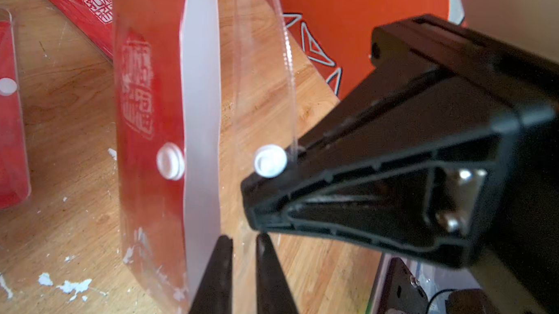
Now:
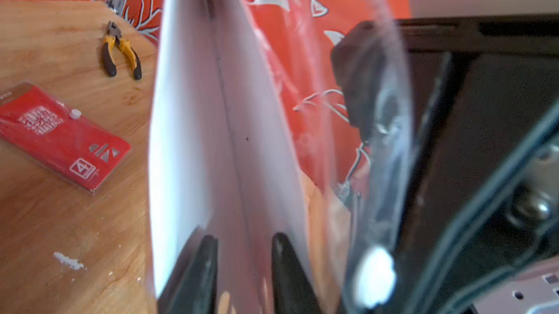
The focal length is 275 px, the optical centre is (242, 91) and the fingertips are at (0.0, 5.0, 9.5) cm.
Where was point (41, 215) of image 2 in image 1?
[99, 108]
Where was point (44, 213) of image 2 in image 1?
[102, 106]
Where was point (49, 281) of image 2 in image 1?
[102, 175]
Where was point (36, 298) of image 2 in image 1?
[89, 188]
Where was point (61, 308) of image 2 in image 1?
[111, 204]
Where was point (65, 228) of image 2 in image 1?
[120, 126]
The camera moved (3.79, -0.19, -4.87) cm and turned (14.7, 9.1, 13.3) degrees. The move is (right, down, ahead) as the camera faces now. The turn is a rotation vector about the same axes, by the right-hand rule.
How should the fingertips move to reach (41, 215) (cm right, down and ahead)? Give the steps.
Match in image 1: (99, 108)
Lens distortion: small, but non-square pixels can throw off triangulation
Depth by eye ~ 26.7 cm
Right of the camera ~ -19.6 cm
Down from the camera ~ 11.3 cm
From the fingertips = (right, down, depth) - fingertips = (-19.6, 11.3, 26.7) - (0.0, 5.0, 9.5) = (-19.6, 6.3, 17.2) cm
Between the fingers? no
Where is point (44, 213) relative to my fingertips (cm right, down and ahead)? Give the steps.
Match in image 1: (102, 106)
Lens distortion: small, but non-square pixels can throw off triangulation
Depth by eye ~ 27.1 cm
Right of the camera ~ -19.6 cm
Down from the camera ~ 11.2 cm
From the fingertips = (right, down, depth) - fingertips = (-19.6, 11.2, 27.1) - (0.0, 5.0, 9.5) = (-19.6, 6.2, 17.6) cm
Between the fingers? no
